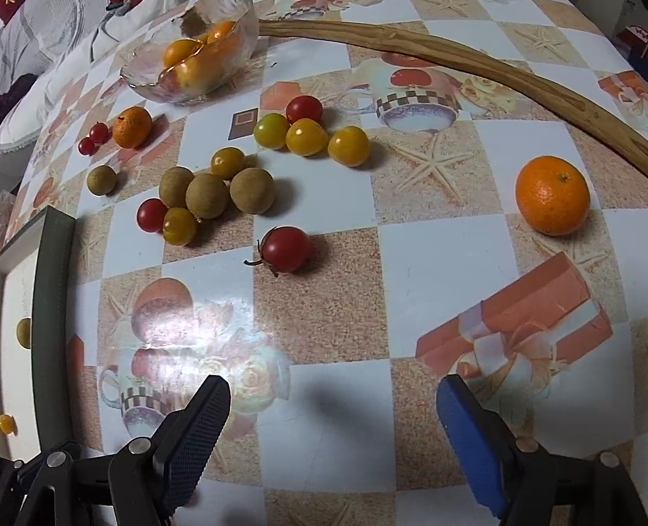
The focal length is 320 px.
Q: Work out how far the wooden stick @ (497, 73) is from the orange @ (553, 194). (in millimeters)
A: 106 mm
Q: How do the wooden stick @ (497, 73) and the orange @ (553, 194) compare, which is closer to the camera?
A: the orange
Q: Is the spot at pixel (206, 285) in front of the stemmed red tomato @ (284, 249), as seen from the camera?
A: no
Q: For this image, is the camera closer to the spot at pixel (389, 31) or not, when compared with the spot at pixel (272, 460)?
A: no
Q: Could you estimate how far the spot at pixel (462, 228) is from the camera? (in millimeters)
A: 145 mm
